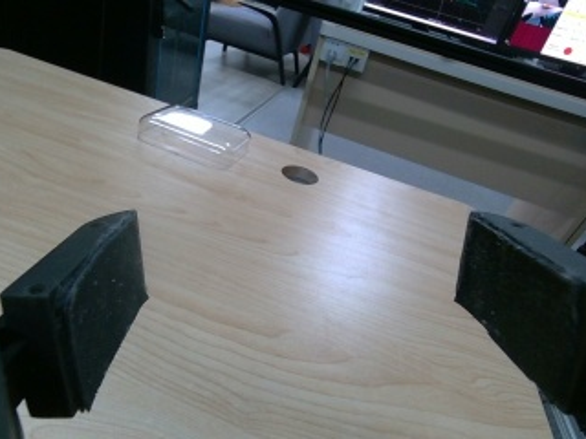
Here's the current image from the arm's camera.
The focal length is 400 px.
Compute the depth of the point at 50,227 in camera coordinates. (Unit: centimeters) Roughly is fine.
It's 32 cm away.
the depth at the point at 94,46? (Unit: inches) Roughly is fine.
Estimated at 46 in.
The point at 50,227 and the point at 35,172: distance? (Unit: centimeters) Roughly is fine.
Best guess: 10 cm.
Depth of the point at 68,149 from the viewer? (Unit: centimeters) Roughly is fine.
Roughly 44 cm.
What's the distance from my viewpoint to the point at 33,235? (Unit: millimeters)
311 mm or so.
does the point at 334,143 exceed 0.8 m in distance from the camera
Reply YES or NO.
YES
